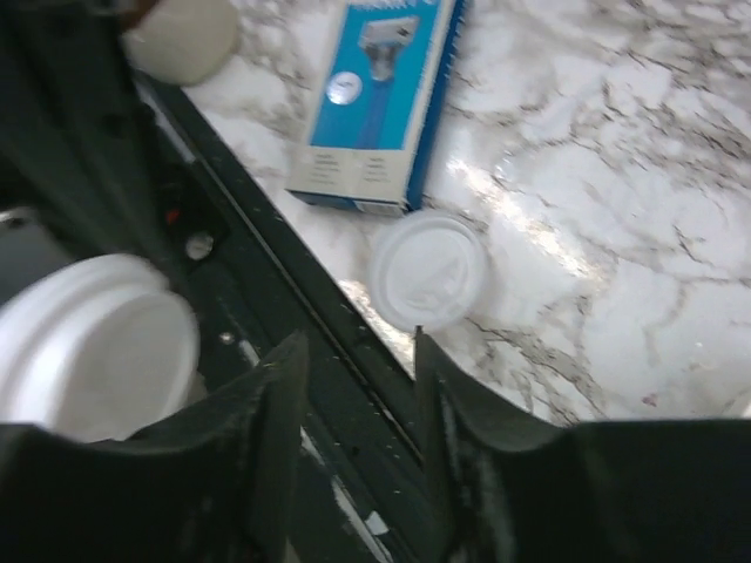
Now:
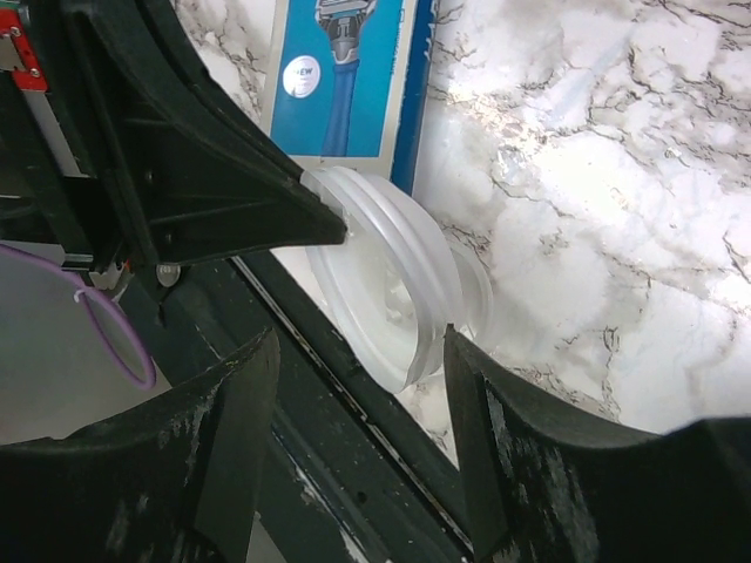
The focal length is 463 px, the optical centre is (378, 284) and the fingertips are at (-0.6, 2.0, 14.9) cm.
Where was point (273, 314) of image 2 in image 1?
[291, 290]
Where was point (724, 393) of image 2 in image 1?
[674, 348]
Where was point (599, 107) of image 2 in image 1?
[580, 125]
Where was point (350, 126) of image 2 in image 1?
[382, 127]
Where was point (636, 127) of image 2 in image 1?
[608, 140]
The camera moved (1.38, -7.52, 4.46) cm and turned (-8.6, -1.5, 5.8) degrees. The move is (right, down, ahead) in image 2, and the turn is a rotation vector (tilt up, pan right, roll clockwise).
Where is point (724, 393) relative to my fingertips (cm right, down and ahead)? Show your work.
Match in image 1: (674, 348)
Lens distortion: small
Corrected for the turn = (674, 348) rotated by (8.6, 1.5, -5.8) degrees = (691, 248)
Parallax in y = 248 − 393 = -145 px
Pixels from centre = 248 − 284 = -36 px
Depth = (focal length × move down − pixels from centre × move ahead) / parallax = (463 × (-7.52) − (-36) × 4.46) / (-145) = (-3481.76 − (-160.56)) / (-145) = -3321.2 / (-145) = 22.9 cm
Right of the camera ≈ 17.4 cm
Down from the camera ≈ 5.5 cm
Offset = (right, down, depth) − fingertips = (17.4, 5.5, 22.9) − (-0.6, 2.0, 14.9) = (18.0, 3.5, 8.0) cm
Between the fingers? no
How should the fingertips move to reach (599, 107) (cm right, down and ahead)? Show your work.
Match in image 1: (580, 125)
Lens distortion: small
Corrected for the turn = (580, 125) rotated by (8.6, 1.5, -5.8) degrees = (587, 17)
Parallax in y = 17 − 107 = -90 px
Pixels from centre = 17 − 284 = -267 px
Depth = (focal length × move down − pixels from centre × move ahead) / parallax = (463 × (-7.52) − (-267) × 4.46) / (-90) = (-3481.76 − (-1190.82)) / (-90) = -2290.94 / (-90) = 25.5 cm
Right of the camera ≈ 12.3 cm
Down from the camera ≈ -9.8 cm
Offset = (right, down, depth) − fingertips = (12.3, -9.8, 25.5) − (-0.6, 2.0, 14.9) = (12.9, -11.8, 10.6) cm
Between the fingers? no
